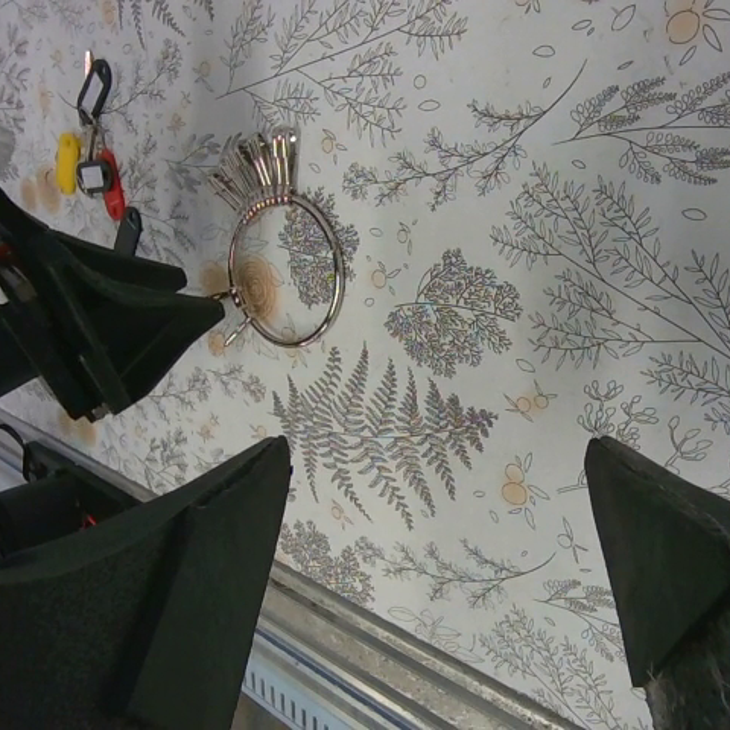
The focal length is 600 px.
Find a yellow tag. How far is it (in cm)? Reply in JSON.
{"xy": [66, 160], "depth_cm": 43.9}
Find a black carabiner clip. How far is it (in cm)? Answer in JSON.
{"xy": [95, 85], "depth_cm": 39.9}
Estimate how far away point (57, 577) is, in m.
0.06
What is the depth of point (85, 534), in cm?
8.7
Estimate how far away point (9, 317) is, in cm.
24.0
